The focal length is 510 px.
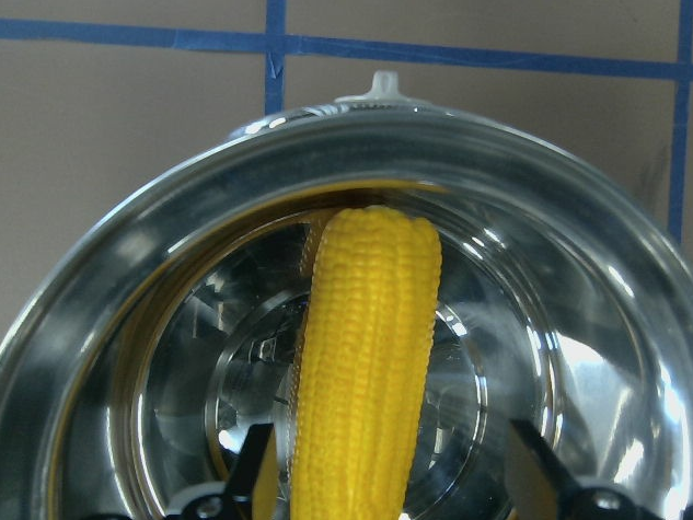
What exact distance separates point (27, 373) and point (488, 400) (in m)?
0.196

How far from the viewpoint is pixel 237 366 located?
0.233 meters

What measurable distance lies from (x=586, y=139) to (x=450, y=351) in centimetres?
15.1

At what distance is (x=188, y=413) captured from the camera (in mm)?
226

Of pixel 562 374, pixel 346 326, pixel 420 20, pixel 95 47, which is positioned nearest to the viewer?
pixel 346 326

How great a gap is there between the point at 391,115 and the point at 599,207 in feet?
0.239

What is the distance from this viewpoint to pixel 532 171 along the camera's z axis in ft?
0.512

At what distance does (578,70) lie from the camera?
28.8 cm

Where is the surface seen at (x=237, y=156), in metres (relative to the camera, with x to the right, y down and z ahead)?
(-0.030, -0.028, 0.139)

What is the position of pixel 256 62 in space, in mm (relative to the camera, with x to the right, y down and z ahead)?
(-47, -102, 263)

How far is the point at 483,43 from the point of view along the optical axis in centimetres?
27.9

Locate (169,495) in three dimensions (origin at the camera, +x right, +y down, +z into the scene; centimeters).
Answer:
(-7.6, 10.1, 21.8)

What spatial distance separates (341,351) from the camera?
0.609 ft

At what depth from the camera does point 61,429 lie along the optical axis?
0.143 metres

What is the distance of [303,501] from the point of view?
194mm

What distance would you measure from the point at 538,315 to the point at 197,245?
5.85 inches

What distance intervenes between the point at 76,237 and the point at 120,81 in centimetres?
8.1

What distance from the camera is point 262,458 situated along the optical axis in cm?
13.0

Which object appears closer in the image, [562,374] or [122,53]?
[562,374]

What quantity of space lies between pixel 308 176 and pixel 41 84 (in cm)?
18.3

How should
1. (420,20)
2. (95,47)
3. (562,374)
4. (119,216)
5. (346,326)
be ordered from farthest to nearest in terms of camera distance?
(420,20) > (95,47) > (562,374) > (346,326) > (119,216)

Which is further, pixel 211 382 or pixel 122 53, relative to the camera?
pixel 122 53

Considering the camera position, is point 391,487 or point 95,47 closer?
point 391,487
